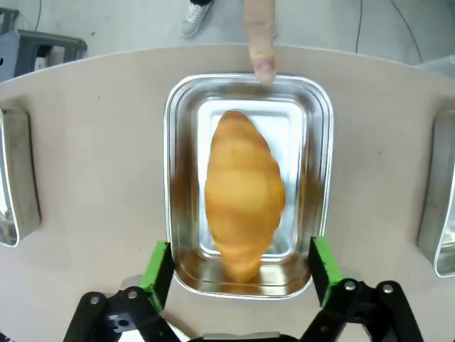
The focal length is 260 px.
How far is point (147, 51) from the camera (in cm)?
22.9
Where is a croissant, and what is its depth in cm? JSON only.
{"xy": [245, 192], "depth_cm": 17.4}
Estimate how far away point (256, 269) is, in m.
0.221
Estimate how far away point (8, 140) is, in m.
0.218
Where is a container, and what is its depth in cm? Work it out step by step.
Pixel: (289, 110)
Endpoints: (164, 183), (328, 189)
Size in pixels = sqrt((328 - 164)^2 + (189 - 183)^2) = 164 px
Real size ≈ 12.8 cm
Depth = focal length * real size / size in pixels = 260 * 12.8 / 164 = 20.3 cm
